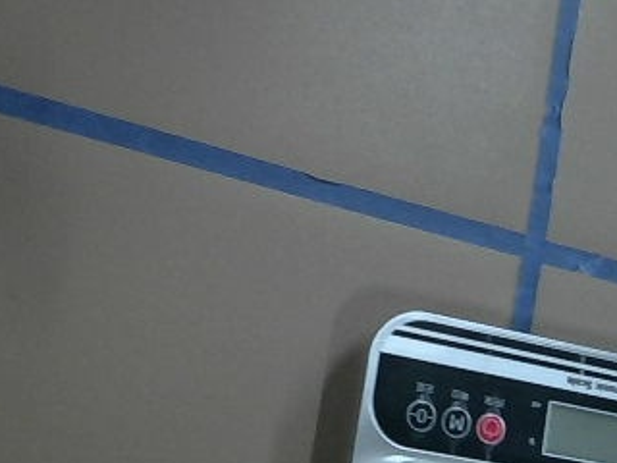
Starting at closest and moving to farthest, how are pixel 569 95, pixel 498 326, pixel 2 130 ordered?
pixel 2 130 < pixel 498 326 < pixel 569 95

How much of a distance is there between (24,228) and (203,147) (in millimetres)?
73

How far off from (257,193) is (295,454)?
10.1 centimetres

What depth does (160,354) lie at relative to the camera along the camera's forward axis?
327 mm

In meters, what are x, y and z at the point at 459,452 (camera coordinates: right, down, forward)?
(0.058, 0.084, 0.337)

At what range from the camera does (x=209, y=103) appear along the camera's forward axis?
13.71 inches

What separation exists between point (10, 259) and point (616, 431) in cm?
24.1

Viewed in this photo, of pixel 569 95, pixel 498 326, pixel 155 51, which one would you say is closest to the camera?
pixel 155 51

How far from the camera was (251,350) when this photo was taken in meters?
0.34

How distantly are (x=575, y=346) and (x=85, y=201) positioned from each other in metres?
0.20

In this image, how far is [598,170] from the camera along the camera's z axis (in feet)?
1.29

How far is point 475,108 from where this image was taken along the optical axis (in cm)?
38.1

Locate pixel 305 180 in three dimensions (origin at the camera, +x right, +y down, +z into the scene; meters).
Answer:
(-0.001, -0.020, 0.354)

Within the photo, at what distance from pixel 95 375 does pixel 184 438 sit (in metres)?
0.04

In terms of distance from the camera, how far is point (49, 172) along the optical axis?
1.070ft

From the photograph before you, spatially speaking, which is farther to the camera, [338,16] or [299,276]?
[338,16]

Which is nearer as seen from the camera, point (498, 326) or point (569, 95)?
point (498, 326)

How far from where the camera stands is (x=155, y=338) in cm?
32.7

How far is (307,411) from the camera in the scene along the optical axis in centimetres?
33.9

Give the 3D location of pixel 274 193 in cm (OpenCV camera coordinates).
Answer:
(-1.3, -1.4, 34.9)

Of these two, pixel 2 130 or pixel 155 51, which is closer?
pixel 2 130

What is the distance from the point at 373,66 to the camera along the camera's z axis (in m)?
0.37

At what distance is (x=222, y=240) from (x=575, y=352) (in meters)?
0.15
